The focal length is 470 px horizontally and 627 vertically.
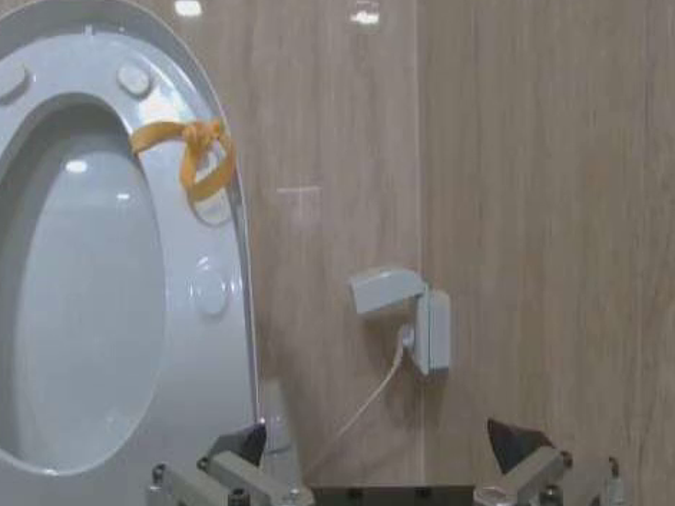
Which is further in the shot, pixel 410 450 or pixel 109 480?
pixel 410 450

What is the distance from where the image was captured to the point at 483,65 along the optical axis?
612 mm

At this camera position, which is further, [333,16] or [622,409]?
[333,16]

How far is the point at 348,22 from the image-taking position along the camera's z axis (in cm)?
81.2

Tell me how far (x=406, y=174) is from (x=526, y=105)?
0.309 meters

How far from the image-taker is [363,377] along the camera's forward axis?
0.769 meters

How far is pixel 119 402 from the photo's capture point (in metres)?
0.515

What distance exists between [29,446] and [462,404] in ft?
1.771

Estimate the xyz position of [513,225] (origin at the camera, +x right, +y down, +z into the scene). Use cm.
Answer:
(20.3, -2.3, 52.5)

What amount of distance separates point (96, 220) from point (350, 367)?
41.1cm

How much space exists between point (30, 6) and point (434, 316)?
2.008ft

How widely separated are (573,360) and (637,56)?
197mm

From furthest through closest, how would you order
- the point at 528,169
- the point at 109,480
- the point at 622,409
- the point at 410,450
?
the point at 410,450 → the point at 528,169 → the point at 109,480 → the point at 622,409

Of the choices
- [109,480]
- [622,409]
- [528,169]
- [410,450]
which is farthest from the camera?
[410,450]

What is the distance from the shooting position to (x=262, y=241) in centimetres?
77.5

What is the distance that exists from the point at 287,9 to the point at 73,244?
456mm

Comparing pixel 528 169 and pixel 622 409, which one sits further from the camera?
pixel 528 169

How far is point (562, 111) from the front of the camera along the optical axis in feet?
1.434

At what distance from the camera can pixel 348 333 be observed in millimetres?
772

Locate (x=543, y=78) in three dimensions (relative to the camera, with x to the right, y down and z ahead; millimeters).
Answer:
(210, -133, 470)

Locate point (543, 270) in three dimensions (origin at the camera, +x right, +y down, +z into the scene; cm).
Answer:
(21.1, 1.3, 46.3)

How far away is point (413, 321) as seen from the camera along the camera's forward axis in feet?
2.483

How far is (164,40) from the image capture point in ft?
1.854
